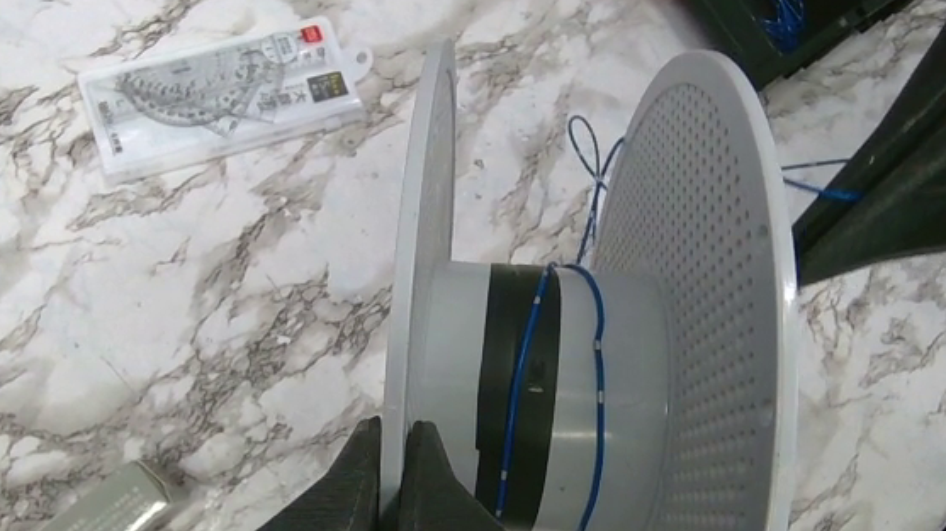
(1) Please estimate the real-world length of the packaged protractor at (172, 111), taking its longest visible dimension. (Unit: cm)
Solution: 19.1 cm
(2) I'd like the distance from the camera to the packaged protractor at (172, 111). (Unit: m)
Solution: 0.443 m
